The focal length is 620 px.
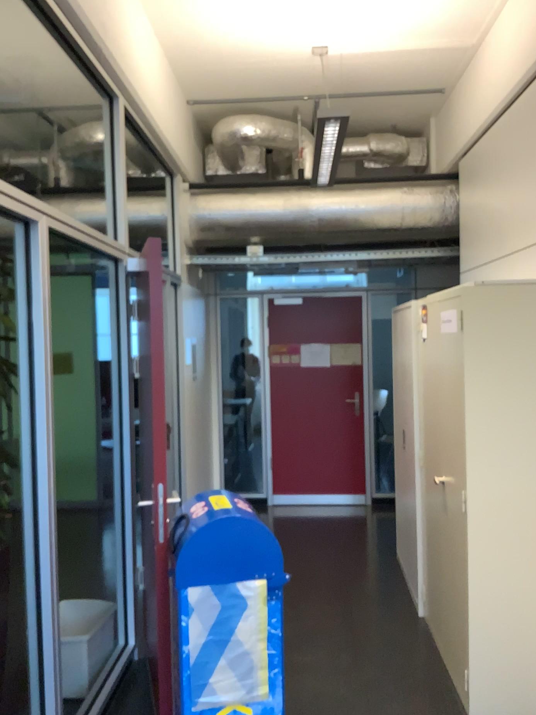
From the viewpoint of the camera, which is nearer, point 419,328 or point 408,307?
point 419,328

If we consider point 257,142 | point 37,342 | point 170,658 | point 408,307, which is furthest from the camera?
point 257,142

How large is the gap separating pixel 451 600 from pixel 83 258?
2.45 meters

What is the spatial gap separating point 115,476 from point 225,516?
49.5 inches

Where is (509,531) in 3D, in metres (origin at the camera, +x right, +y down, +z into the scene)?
(1.04, 0.75, 2.70)

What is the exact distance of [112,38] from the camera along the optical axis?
2.90 meters

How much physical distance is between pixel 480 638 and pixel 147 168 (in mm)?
3605

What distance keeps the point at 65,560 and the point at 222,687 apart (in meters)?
1.29

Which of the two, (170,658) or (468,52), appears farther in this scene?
(468,52)

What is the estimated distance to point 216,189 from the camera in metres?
4.92

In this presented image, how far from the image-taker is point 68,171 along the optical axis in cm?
424

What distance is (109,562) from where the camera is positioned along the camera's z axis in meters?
3.24

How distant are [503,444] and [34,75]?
284 cm

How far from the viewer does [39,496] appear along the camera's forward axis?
2.23 metres

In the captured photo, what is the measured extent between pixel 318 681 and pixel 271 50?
363 cm

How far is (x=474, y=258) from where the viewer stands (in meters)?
4.29

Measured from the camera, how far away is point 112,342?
325cm

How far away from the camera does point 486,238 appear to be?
3.95 metres

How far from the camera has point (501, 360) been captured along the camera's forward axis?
2663 millimetres

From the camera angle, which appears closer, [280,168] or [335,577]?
[335,577]

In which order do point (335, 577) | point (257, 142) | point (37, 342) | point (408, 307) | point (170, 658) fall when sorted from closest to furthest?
point (170, 658) < point (37, 342) < point (408, 307) < point (335, 577) < point (257, 142)

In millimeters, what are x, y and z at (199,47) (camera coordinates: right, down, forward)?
(-432, -1955, 3896)

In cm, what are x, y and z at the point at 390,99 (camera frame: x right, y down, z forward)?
(98, -207, 497)
